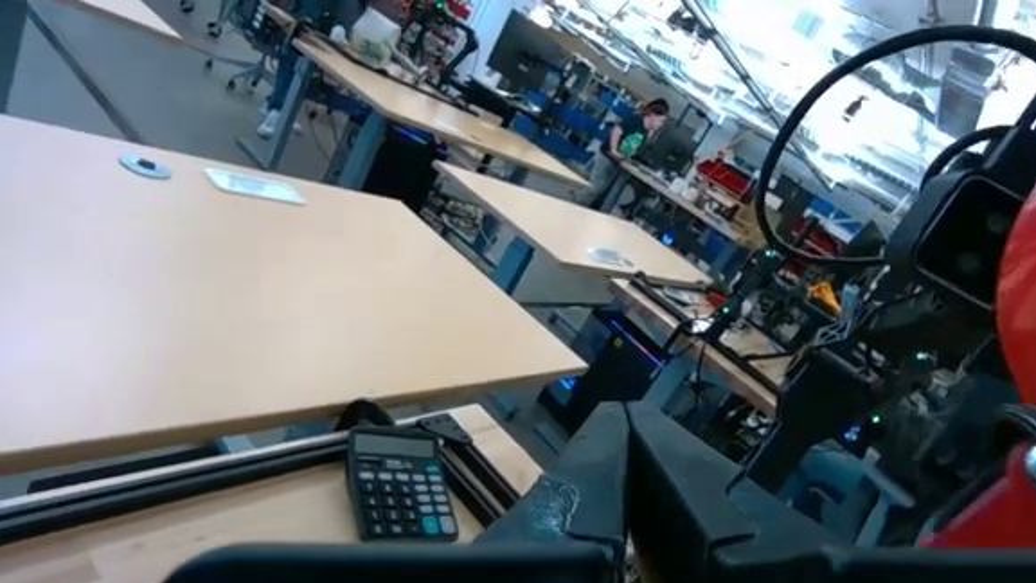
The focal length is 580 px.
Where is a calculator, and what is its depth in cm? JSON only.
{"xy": [396, 477], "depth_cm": 69.1}
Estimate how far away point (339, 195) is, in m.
1.457
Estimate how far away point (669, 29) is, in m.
5.236
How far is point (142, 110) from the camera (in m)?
3.095
